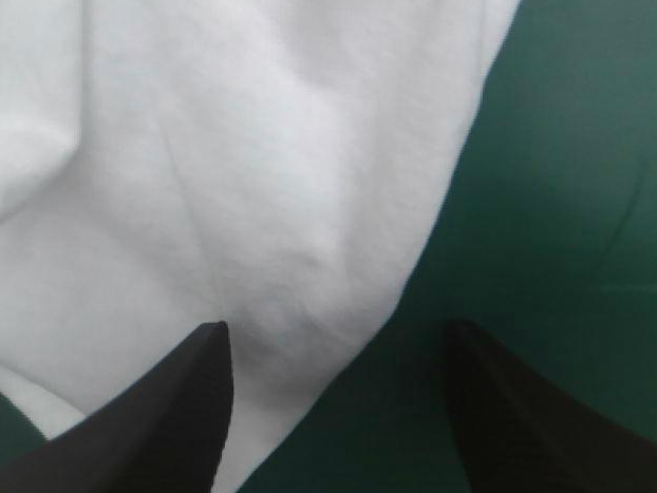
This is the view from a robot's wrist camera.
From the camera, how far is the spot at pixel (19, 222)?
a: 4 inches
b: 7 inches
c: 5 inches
c
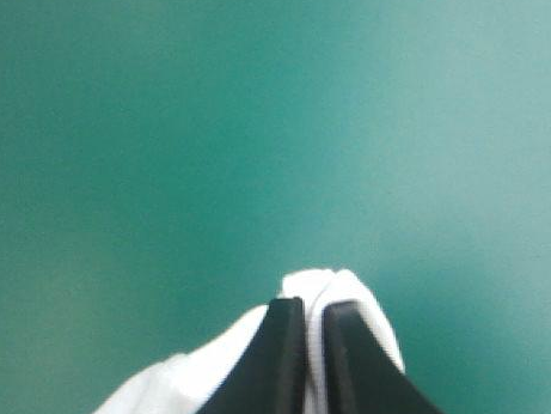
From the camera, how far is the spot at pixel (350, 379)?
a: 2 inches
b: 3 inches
b
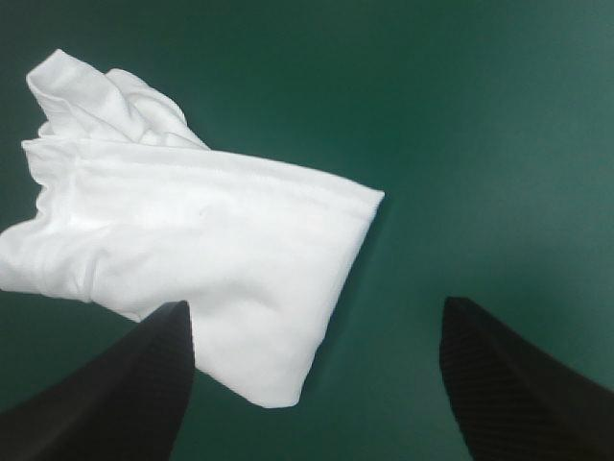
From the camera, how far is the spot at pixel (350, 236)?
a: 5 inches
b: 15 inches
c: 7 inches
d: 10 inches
d
